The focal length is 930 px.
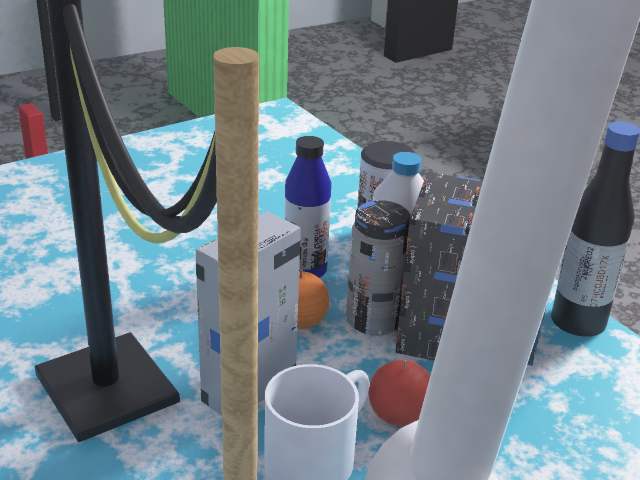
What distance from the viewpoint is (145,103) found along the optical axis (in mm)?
3136

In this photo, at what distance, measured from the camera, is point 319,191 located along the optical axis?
39.58 inches

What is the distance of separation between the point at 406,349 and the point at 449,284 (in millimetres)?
95

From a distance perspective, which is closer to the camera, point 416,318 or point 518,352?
point 518,352

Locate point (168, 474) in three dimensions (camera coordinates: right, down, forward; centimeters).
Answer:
(-13.1, 20.3, 81.0)

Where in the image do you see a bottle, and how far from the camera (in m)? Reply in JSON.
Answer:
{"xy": [598, 239], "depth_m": 0.932}

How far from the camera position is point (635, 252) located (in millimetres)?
2473

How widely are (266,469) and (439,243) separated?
0.857 feet

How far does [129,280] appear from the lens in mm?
1050

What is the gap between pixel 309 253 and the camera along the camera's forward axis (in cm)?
104.4

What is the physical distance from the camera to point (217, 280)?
79.0 centimetres

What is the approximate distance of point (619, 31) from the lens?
1.558ft

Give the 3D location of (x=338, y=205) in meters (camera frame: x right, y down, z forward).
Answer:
(0.024, -0.045, 1.208)

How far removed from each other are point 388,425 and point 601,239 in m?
0.284

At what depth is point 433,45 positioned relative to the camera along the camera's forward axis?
11.783 ft

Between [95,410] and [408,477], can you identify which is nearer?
[408,477]

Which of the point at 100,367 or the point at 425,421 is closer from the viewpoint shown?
the point at 425,421

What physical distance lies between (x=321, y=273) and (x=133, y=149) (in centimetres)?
39.9
